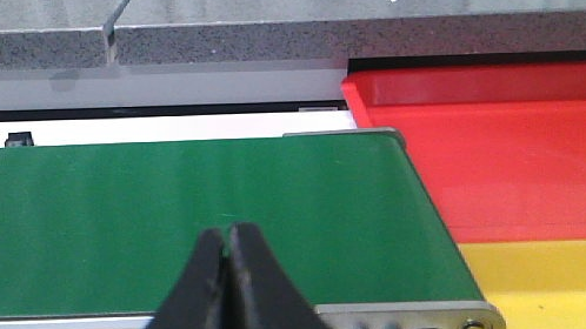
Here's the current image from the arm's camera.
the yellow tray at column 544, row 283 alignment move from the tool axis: 0.181 m to the right and 0.139 m down
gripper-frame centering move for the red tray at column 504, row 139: 0.234 m to the right and 0.123 m down
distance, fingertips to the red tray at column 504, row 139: 0.449 m
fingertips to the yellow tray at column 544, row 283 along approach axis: 0.185 m
